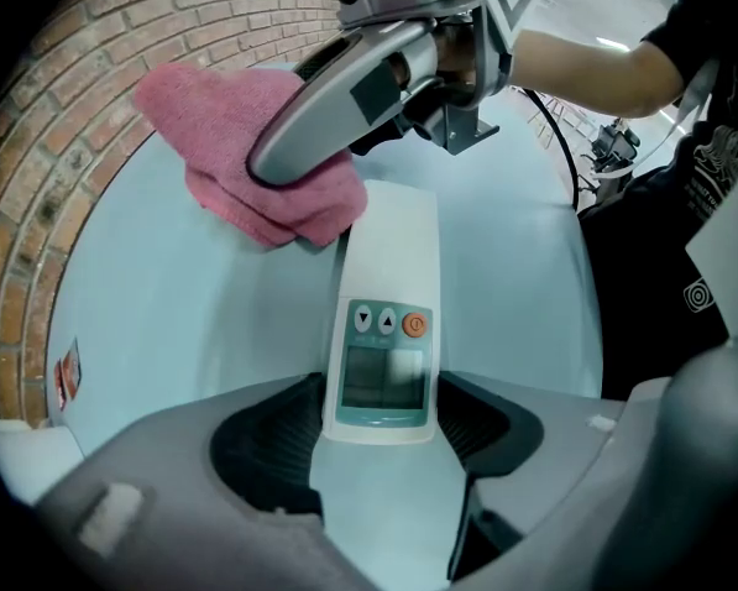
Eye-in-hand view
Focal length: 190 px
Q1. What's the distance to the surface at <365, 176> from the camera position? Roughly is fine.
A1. The camera is 14 centimeters from the surface at <365, 176>.

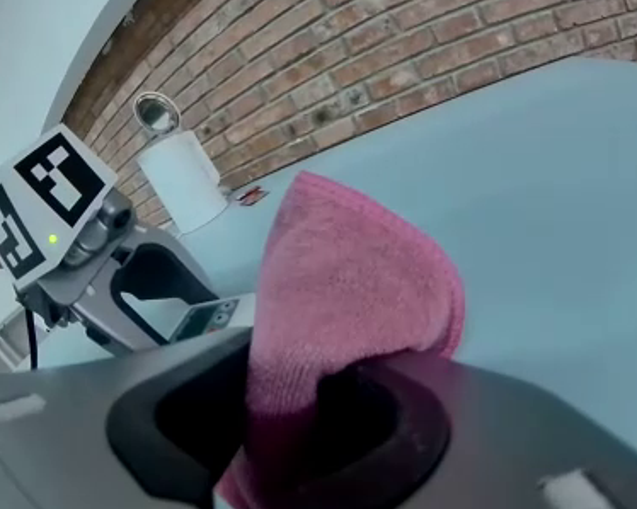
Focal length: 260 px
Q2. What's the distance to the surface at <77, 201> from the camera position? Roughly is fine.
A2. The camera is 12 centimeters from the surface at <77, 201>.

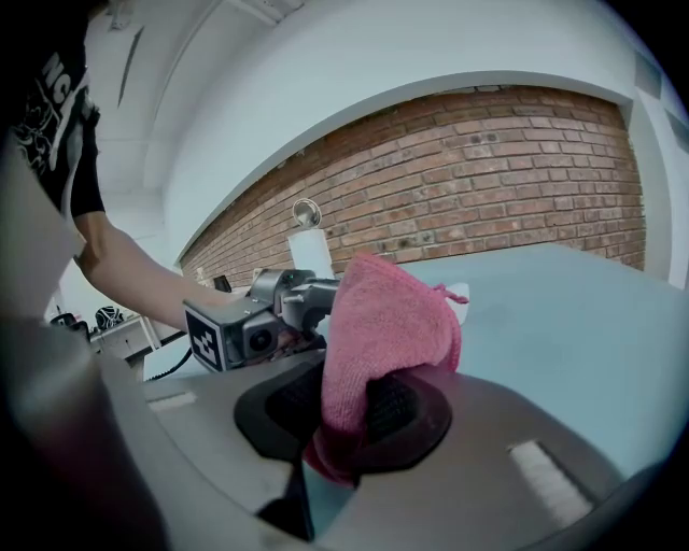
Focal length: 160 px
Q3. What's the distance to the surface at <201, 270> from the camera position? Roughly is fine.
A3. The camera is 69 centimeters from the surface at <201, 270>.

